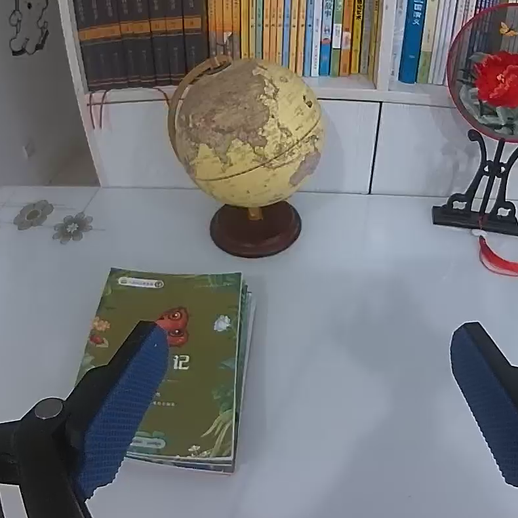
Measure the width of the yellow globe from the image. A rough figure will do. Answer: about 0.18 metres
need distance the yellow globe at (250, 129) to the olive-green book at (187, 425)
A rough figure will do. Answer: about 0.31 metres
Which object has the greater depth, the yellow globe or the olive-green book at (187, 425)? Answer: the yellow globe
